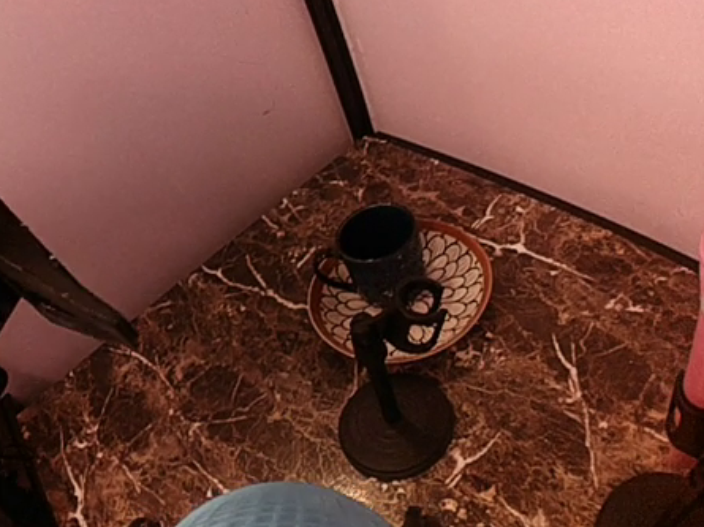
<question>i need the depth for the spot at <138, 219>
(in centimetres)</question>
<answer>approximately 72.3 cm</answer>
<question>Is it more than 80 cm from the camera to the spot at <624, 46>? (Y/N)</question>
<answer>N</answer>
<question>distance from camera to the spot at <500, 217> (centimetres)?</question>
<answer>approximately 67.6 cm</answer>
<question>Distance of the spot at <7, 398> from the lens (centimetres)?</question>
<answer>approximately 66.0 cm</answer>
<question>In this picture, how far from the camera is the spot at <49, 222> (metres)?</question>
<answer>approximately 0.630 m</answer>
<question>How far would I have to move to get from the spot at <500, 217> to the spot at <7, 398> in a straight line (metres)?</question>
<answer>approximately 0.735 m</answer>
